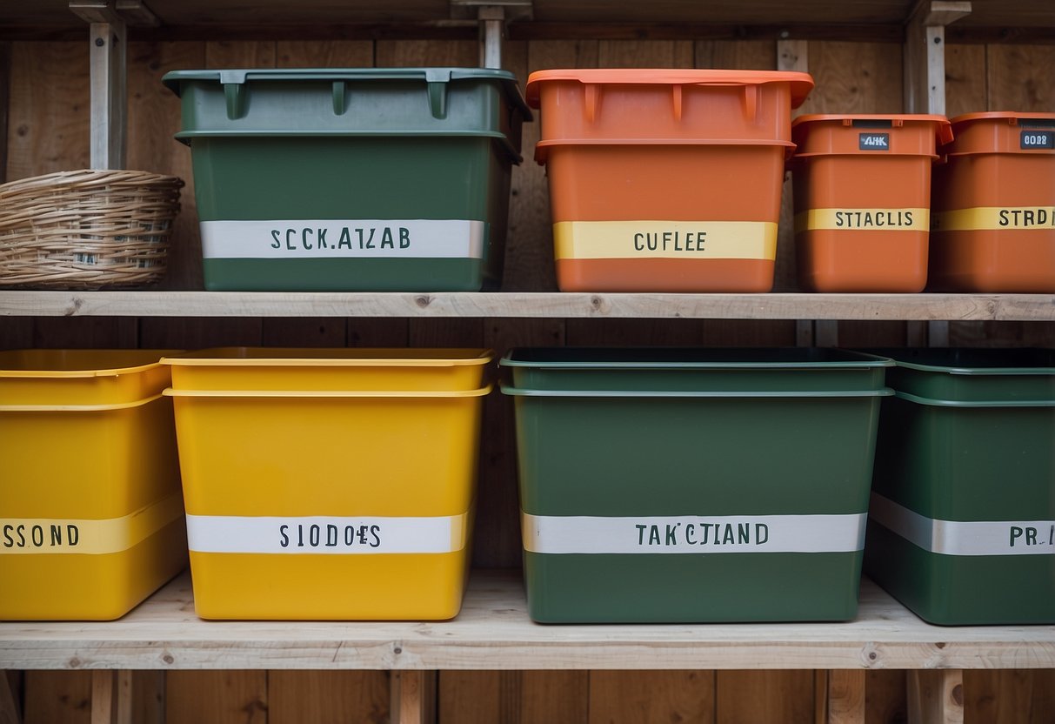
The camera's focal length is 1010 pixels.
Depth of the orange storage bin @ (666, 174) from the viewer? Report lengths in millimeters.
The distance between the lens and the orange storage bin @ (666, 174) is 1329mm.
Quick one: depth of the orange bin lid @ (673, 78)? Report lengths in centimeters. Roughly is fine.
The distance from the camera to the orange bin lid @ (673, 78) is 130cm.
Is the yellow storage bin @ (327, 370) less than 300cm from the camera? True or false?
true
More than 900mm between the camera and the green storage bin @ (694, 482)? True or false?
true
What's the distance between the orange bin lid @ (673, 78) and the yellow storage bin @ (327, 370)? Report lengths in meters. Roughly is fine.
The real-world distance between the orange bin lid @ (673, 78) and the yellow storage bin @ (327, 370) is approximately 0.58m.
